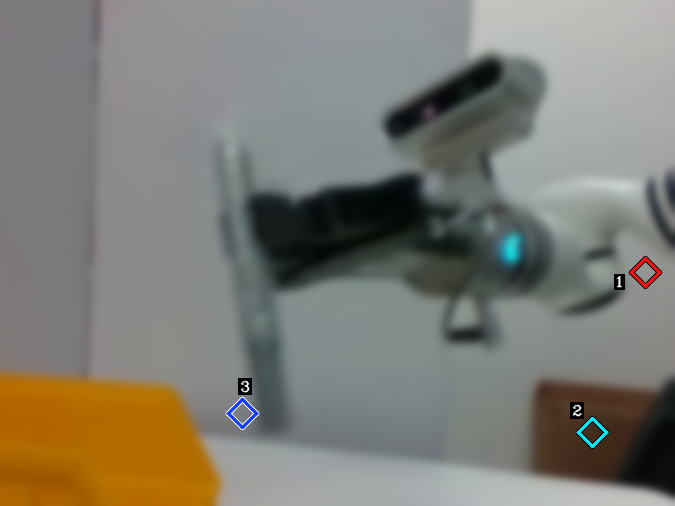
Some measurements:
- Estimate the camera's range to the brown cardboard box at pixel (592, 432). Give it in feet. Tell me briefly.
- I'd say 8.2 feet.
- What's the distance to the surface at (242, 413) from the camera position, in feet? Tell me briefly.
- It's roughly 2.8 feet from the lens.
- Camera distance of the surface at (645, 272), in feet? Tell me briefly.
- Depth: 8.5 feet.
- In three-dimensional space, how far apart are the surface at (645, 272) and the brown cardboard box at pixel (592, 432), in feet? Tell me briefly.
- I'd say 1.8 feet.
